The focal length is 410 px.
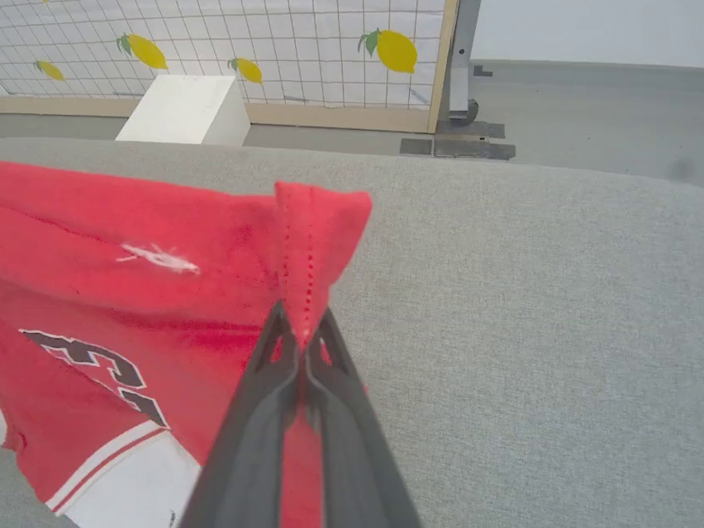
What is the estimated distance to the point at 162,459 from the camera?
30.7 cm

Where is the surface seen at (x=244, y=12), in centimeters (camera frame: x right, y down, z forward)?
(-21.9, -51.9, 81.7)

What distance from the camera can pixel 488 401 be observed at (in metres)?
0.334

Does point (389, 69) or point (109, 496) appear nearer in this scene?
point (109, 496)

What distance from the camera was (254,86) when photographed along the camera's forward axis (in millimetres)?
964

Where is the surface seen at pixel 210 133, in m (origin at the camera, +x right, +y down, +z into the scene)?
(-0.310, -0.289, 0.865)

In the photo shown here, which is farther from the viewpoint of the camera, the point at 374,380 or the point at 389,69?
the point at 389,69

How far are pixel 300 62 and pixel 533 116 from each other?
1.771 feet

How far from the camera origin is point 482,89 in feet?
3.458

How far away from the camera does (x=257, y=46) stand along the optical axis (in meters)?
0.876

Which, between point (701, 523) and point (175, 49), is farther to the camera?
point (175, 49)

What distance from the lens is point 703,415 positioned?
0.334m

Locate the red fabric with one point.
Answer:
(88, 249)

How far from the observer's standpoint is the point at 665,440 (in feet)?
1.064

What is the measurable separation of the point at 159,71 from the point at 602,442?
3.645 ft

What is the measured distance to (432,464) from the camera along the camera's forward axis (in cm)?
31.0

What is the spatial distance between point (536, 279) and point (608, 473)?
0.516 feet

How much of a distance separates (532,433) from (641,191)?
28.7 cm
